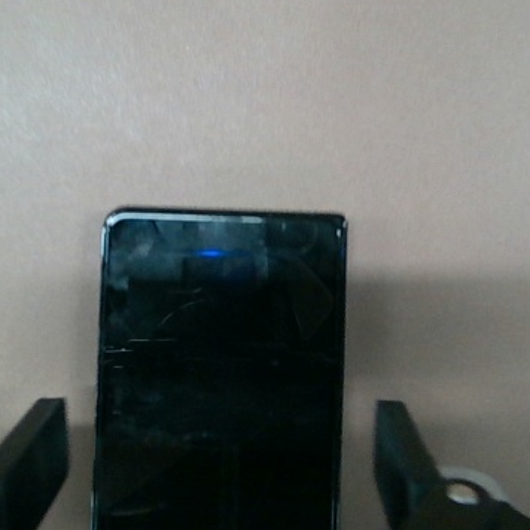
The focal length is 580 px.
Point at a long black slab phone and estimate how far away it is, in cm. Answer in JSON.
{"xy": [224, 313], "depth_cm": 15.3}
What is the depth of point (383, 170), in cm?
17.7
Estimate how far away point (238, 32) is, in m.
0.175
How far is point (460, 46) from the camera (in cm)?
17.9
